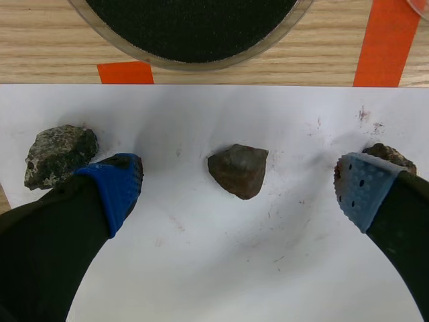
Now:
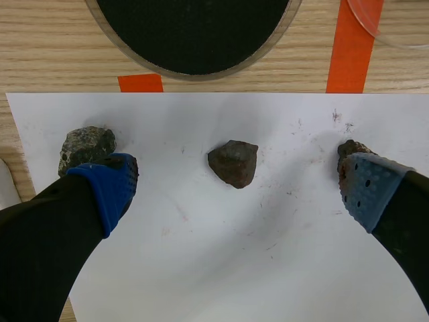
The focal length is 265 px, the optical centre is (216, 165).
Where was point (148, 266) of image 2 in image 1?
[141, 278]
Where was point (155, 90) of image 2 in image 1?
[143, 82]
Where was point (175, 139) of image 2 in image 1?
[169, 140]
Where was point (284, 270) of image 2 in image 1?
[292, 283]
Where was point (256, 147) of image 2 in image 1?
[266, 152]
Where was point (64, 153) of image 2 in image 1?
[30, 161]
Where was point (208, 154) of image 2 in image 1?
[208, 159]
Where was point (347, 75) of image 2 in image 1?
[381, 64]
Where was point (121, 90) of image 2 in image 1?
[102, 82]
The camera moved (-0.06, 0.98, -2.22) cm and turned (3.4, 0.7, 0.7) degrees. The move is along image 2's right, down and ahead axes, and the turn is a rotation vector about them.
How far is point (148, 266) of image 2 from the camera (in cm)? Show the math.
In image 1: (141, 278)
Lens distortion: small
Without the rotation = (141, 278) rotated by (-3.4, -0.7, -0.7) degrees = (137, 299)
Parallax in y = 299 - 266 = 33 px
Pixels from centre = 299 - 165 = 134 px
Depth = (focal length × move down - pixels from centre × move ahead) / parallax = (265 × 0.98 - 134 × (-2.22)) / 33 = (259.7 - (-297.48)) / 33 = 557.18 / 33 = 16.9 cm
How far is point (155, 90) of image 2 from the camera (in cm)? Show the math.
In image 1: (143, 82)
Lens distortion: small
Without the rotation = (143, 82) rotated by (-3.4, -0.7, -0.7) degrees = (140, 100)
Parallax in x = 140 - 155 = -15 px
Pixels from centre = 140 - 216 = -76 px
Depth = (focal length × move right - pixels from centre × move ahead) / parallax = (265 × (-0.06) - (-76) × (-2.22)) / (-15) = (-15.9 - 168.72) / (-15) = -184.62 / (-15) = 12.3 cm
